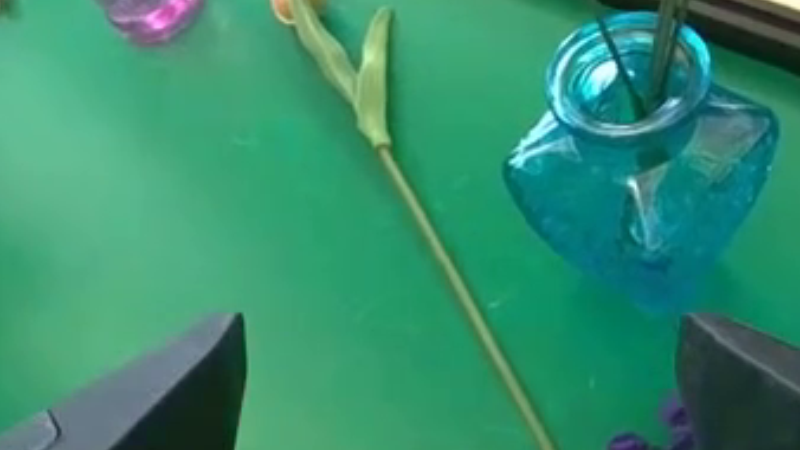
what's the forward distance to the blue vase from the fingertips along the approach axis
(A) 3 in
(B) 5 in
B
What's the straight-line gap from fingertip to the stem @ <382, 152>?
(A) 4 in
(B) 6 in
(C) 11 in
C
Does the end effector need a leftward or rightward shift to align with the blue vase?
(A) right
(B) left
A
